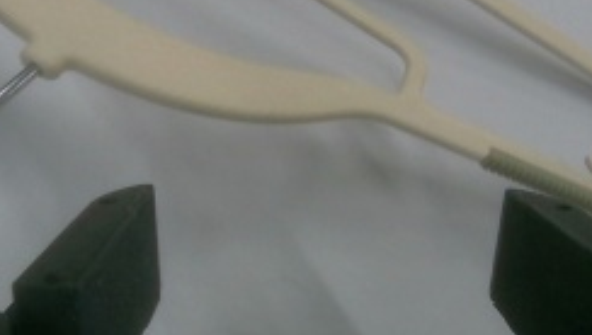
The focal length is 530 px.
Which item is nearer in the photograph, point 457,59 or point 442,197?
point 442,197

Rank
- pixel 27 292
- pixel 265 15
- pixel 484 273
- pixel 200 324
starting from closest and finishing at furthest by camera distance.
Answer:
pixel 27 292 < pixel 200 324 < pixel 484 273 < pixel 265 15

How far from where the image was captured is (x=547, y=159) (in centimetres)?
18.1

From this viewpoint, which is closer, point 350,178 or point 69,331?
point 69,331

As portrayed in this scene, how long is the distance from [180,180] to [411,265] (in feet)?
0.22

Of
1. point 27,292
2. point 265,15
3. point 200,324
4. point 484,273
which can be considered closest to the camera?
point 27,292

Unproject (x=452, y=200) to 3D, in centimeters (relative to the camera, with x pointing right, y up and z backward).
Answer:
(4.8, -1.0, -16.3)

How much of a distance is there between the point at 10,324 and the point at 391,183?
116 mm

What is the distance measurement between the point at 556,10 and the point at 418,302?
0.505 feet

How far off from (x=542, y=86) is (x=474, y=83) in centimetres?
3.0

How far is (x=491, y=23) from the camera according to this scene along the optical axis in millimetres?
211

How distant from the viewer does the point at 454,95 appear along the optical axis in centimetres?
18.6

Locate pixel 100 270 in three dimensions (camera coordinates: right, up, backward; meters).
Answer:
(-0.027, -0.014, -0.071)

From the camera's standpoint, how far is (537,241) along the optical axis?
0.292ft

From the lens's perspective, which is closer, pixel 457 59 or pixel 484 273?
pixel 484 273

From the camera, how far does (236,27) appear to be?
6.82 inches

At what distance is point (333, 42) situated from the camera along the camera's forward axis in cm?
18.2

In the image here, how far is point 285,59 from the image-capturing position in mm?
173

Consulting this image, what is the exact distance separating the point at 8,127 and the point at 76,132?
0.055 ft

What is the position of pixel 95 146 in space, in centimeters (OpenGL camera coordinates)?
(-5.3, 0.5, -13.9)

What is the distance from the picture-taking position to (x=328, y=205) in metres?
0.15

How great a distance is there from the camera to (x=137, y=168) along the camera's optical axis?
139mm

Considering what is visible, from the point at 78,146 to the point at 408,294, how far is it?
3.81 inches
